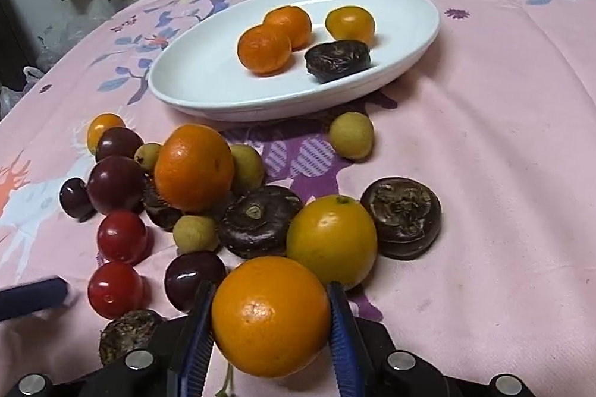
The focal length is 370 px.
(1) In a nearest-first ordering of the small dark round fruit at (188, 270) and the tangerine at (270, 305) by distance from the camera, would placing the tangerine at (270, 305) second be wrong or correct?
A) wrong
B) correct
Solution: A
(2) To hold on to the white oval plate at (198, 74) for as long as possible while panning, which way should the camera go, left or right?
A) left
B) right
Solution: A
